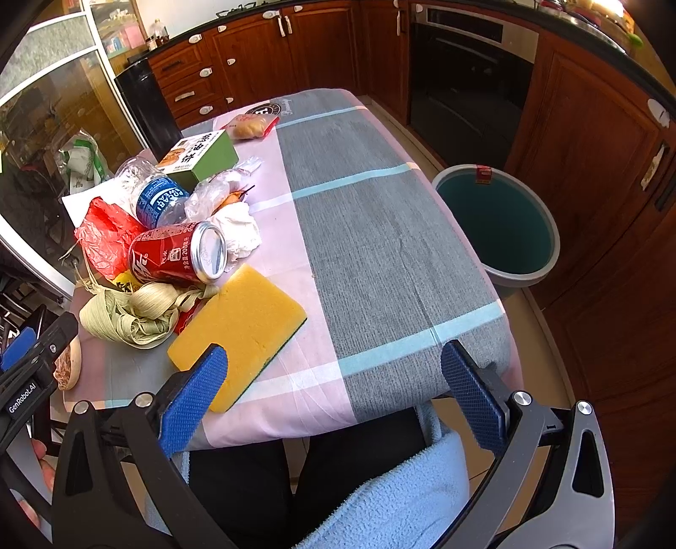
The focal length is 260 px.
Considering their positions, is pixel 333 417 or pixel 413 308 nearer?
pixel 333 417

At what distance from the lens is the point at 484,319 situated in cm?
20.1

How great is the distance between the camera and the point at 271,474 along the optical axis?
0.761 ft

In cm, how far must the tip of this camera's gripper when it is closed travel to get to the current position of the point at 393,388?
8.8

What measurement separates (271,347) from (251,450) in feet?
0.56

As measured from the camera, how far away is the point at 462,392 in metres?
0.09

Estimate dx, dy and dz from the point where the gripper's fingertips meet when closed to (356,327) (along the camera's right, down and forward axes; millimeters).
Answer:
(17, 10, 85)

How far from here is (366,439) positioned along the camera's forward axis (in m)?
0.21

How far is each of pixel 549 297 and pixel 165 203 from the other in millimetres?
845

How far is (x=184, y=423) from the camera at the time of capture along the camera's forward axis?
6.6 centimetres

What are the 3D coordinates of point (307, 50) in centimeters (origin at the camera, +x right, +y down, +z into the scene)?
(-14.4, -118.7, 100.6)

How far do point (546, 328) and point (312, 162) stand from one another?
2.593 ft

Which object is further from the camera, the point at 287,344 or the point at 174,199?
the point at 174,199

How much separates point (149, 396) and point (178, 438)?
0.056ft

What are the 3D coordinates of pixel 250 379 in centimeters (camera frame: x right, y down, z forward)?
(-6.7, 8.5, 18.5)

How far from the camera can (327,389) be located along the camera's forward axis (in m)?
0.19

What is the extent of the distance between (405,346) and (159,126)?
18.51 inches

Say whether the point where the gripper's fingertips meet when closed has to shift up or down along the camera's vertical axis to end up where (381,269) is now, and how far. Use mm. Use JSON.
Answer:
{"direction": "up", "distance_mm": 39}

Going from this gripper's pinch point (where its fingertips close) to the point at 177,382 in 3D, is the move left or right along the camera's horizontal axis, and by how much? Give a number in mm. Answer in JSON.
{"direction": "left", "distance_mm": 57}

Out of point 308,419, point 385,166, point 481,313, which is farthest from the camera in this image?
point 385,166

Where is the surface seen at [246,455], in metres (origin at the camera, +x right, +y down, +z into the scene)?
(-0.102, 0.212, 0.232)

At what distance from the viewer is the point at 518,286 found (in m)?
0.28

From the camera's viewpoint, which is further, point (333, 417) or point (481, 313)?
point (481, 313)

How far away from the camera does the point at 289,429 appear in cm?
17.7

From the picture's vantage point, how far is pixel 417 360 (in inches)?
7.59

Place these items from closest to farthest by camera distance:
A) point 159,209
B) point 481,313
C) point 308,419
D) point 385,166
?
1. point 308,419
2. point 481,313
3. point 159,209
4. point 385,166

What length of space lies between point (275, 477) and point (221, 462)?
6.7cm
